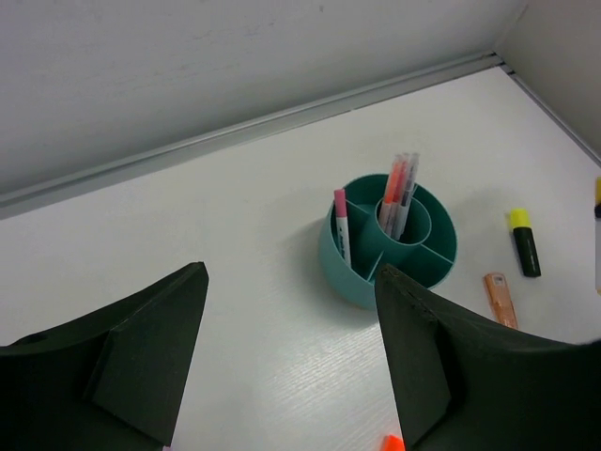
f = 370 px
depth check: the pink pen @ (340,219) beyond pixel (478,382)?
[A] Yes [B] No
A
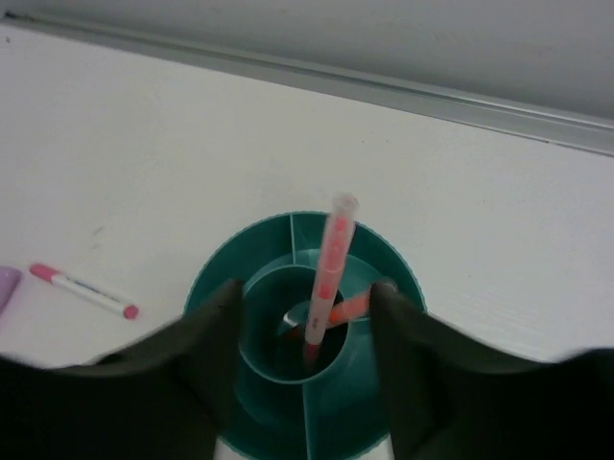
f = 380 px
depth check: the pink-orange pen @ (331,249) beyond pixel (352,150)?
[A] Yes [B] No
B
